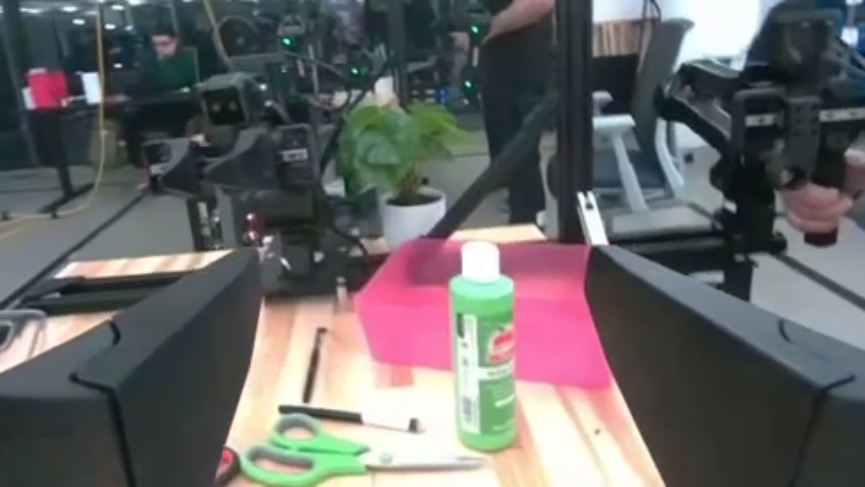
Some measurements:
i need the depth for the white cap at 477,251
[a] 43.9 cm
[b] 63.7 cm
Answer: a
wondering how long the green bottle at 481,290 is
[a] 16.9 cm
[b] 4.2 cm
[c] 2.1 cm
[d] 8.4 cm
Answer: a
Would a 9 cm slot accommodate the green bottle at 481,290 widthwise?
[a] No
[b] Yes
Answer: b
